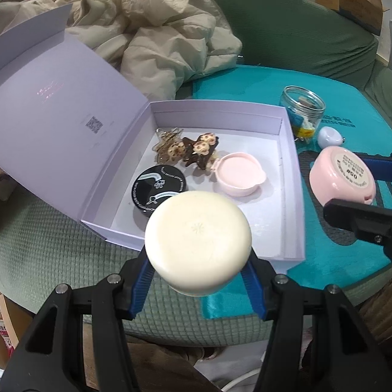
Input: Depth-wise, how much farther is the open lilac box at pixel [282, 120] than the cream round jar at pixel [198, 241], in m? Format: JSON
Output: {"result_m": 0.16}
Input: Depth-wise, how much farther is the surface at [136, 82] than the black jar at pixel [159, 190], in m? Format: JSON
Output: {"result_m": 0.08}
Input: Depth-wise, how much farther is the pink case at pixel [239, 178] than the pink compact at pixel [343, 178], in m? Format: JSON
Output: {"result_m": 0.14}
